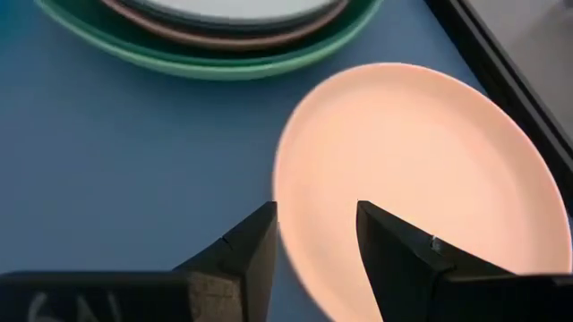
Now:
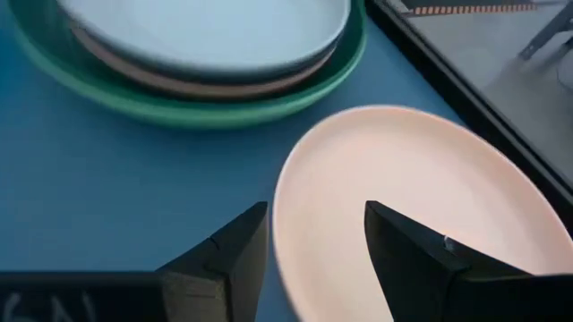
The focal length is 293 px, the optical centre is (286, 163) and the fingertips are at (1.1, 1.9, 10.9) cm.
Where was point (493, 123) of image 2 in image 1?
[510, 87]
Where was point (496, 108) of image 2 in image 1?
[518, 70]
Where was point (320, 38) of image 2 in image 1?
out of view
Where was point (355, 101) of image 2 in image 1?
[367, 56]
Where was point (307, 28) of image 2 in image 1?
out of view
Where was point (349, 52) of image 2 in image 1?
[365, 1]
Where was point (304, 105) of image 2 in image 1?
[312, 60]
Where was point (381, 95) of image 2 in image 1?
[396, 50]
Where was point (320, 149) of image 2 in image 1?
[325, 109]
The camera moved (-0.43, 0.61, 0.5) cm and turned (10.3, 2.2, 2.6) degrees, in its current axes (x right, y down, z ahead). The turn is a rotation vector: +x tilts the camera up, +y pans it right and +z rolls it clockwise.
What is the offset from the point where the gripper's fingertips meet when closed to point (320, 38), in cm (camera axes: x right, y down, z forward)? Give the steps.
Match in image 1: out of view, so can't triangulate
Depth by eye: about 21.8 cm
Right of the camera = (x - centre x) * depth / focal length = (320 - 286) * 21.8 / 293 = 2.5 cm
Down from the camera = (y - centre y) * depth / focal length = (38 - 163) * 21.8 / 293 = -9.3 cm
Offset = (right, down, depth) - fingertips = (2.5, -9.3, 21.8) - (1.1, 1.9, 10.9) = (1.4, -11.2, 10.9) cm
Would closing now pinch that exact spot? no
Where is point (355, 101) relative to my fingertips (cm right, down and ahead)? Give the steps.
Match in image 1: (367, 56)
Lens distortion: small
Without the rotation = (367, 56) rotated by (-10.3, -2.2, -2.6) degrees = (348, 110)
Parallax in y = 110 - 101 = 9 px, too small to triangulate
Depth by eye: about 24.6 cm
Right of the camera = (x - centre x) * depth / focal length = (355 - 286) * 24.6 / 293 = 5.8 cm
Down from the camera = (y - centre y) * depth / focal length = (101 - 163) * 24.6 / 293 = -5.2 cm
Offset = (right, down, depth) - fingertips = (5.8, -5.2, 24.6) - (1.1, 1.9, 10.9) = (4.7, -7.1, 13.7) cm
Would closing now pinch that exact spot? no
